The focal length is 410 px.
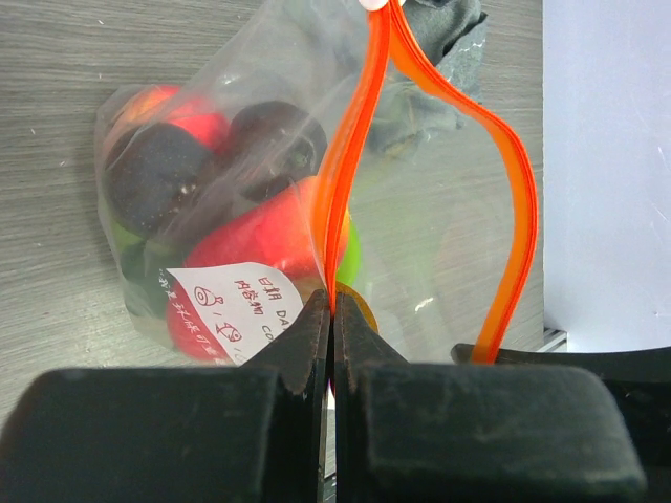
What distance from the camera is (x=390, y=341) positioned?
47.6 centimetres

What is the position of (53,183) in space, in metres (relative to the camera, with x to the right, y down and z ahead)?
(-0.190, -0.047, 0.274)

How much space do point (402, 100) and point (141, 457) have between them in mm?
438

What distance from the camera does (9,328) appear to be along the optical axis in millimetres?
268

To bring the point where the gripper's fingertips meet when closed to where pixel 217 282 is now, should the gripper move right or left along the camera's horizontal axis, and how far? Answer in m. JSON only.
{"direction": "left", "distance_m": 0.051}

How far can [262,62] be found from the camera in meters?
0.342

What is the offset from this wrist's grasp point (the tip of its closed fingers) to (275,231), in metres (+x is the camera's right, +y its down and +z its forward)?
(-0.027, -0.028, 0.050)

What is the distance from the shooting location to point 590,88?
595 millimetres

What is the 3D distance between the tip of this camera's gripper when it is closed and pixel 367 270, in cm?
29.6

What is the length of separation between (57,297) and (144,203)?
13.3cm

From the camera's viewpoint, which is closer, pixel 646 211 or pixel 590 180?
pixel 646 211

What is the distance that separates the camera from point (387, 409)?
3.2 centimetres

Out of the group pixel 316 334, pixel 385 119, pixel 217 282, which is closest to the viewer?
pixel 316 334

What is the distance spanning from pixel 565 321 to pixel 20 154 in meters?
0.773

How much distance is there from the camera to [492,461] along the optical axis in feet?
0.098

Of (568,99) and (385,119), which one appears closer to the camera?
(385,119)

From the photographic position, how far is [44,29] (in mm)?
263

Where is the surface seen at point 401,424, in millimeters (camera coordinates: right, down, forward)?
(5, 13, 31)

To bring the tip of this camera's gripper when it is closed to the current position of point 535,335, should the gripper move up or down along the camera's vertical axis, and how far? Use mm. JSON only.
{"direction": "down", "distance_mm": 119}

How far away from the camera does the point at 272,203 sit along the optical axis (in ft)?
0.694

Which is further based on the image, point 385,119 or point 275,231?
point 385,119

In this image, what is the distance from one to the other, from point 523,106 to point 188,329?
0.569 meters

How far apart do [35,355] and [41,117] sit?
160mm

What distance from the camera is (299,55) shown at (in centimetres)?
35.7

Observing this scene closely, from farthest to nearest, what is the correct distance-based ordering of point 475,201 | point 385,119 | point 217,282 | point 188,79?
1. point 475,201
2. point 385,119
3. point 188,79
4. point 217,282

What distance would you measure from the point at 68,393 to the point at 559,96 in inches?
29.03

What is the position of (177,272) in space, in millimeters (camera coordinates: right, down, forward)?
(-76, 9, 197)
